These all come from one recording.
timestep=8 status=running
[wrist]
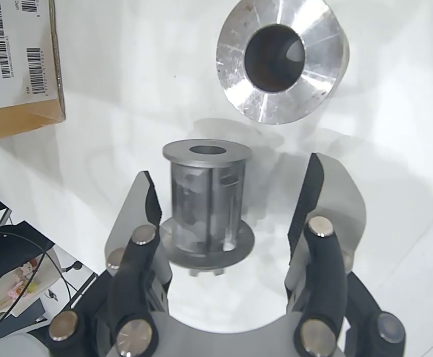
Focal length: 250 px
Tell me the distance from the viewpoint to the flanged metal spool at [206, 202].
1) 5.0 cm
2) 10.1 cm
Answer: 2
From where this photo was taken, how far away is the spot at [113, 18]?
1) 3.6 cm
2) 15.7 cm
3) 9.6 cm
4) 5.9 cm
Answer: 2
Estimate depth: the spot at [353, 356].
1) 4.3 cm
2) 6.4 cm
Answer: 2
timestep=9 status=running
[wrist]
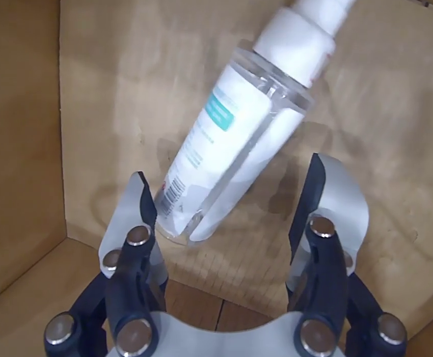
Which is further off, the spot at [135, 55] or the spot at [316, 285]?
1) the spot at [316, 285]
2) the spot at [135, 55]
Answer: 2
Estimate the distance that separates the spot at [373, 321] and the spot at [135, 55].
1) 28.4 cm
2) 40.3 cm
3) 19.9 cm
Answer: 3
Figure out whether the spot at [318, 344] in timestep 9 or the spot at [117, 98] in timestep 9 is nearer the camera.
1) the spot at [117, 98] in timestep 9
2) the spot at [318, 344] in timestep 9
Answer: 2
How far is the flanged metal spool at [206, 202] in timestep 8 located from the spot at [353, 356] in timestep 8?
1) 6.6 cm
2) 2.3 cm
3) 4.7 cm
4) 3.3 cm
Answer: 1
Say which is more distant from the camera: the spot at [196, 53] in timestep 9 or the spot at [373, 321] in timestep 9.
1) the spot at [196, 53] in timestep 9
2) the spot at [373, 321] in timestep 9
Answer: 1
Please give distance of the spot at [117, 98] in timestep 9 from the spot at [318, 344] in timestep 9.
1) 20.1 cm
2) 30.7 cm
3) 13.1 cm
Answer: 1
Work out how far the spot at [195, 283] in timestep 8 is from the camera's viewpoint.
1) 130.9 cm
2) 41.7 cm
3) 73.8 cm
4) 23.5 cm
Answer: 4
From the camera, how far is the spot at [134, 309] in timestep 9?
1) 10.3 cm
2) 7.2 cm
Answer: 2
